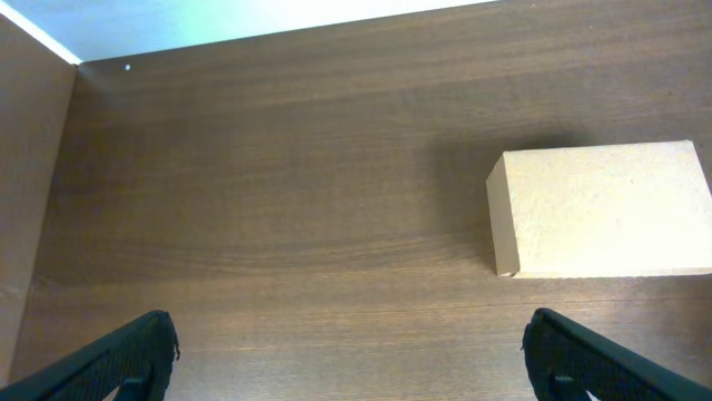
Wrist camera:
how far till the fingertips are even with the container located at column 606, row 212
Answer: approx. 26.0cm
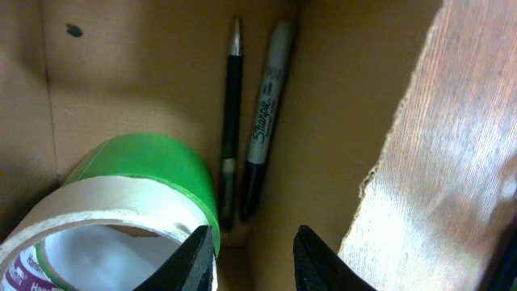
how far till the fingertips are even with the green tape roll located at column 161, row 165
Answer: approx. 4.3cm
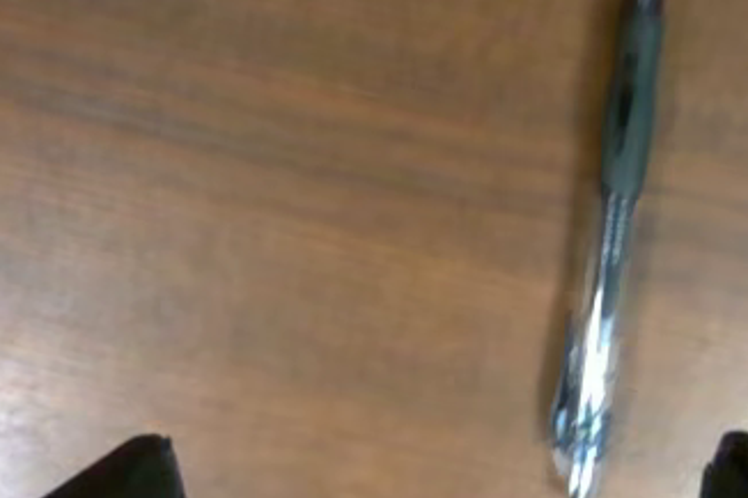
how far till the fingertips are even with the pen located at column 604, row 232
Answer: approx. 8.6cm
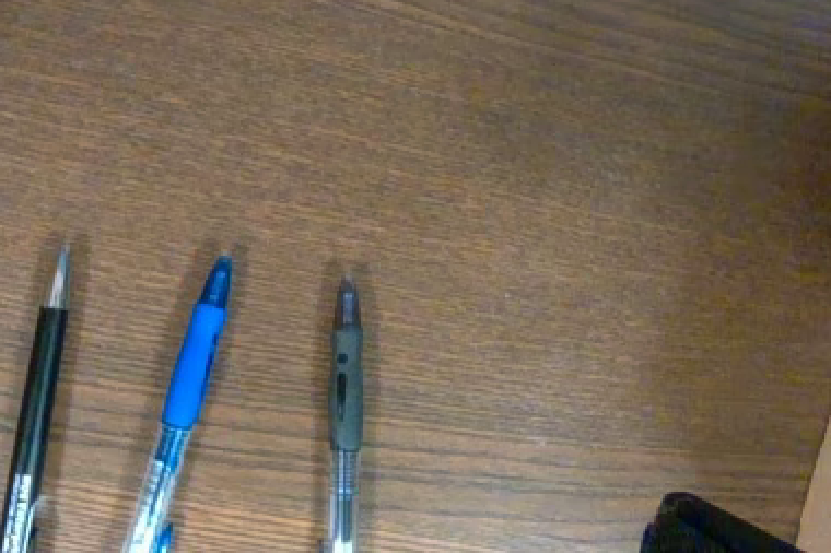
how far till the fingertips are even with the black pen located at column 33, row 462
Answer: approx. 10.5cm
